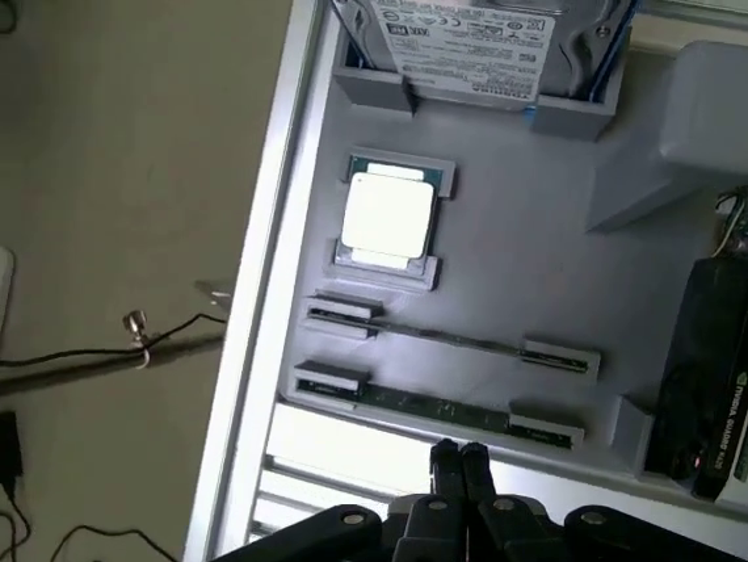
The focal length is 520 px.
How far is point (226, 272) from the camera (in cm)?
117.6
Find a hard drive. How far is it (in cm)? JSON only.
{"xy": [494, 53], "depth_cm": 19.3}
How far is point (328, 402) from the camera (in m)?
0.25
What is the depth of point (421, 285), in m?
0.26
